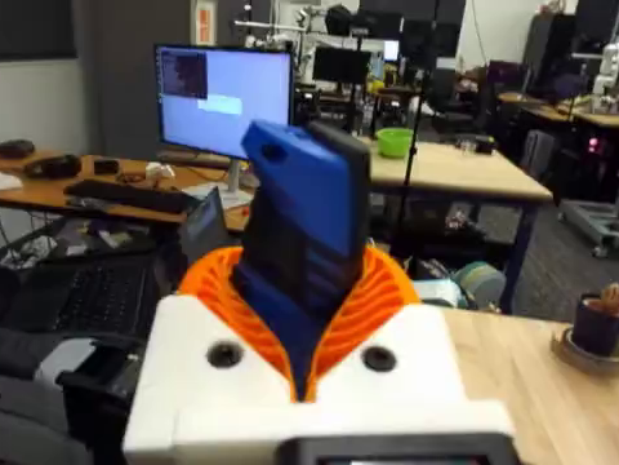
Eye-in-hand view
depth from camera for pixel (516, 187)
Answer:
113.8 in
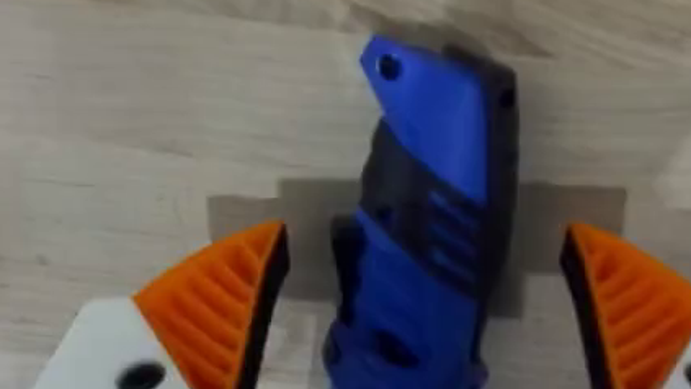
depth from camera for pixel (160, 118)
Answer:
8.4 in
